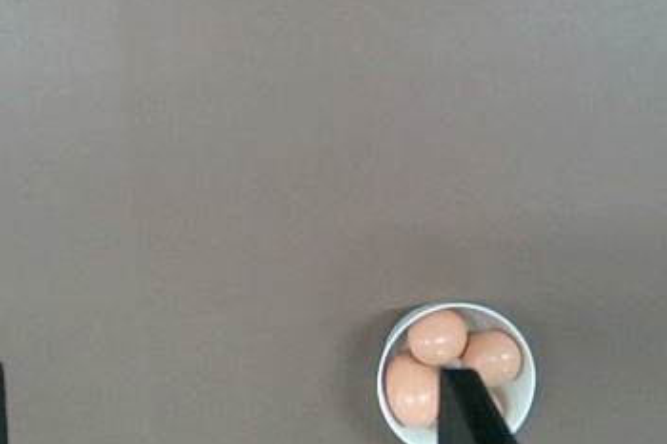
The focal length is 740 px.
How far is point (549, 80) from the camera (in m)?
0.580
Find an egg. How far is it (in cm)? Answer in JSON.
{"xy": [435, 336], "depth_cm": 53.3}
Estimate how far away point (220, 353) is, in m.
0.583
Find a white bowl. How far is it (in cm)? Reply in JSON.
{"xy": [515, 393], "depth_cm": 54.2}
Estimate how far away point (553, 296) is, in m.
0.585
